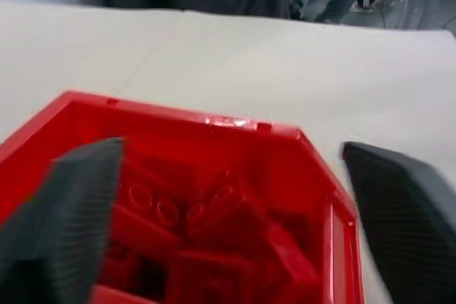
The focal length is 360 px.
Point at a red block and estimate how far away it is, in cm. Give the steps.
Location: (212, 286)
Edges: (169, 279), (252, 294)
Size in pixels = √((252 - 169)² + (294 - 279)²) = 84 px
True size ≈ 4.0 cm
Distance from the camera = focal length · true size / size in pixels = 360 · 4.0 / 84 = 17.1 cm
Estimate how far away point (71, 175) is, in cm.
7.4
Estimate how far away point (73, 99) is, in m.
0.226
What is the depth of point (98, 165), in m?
0.083
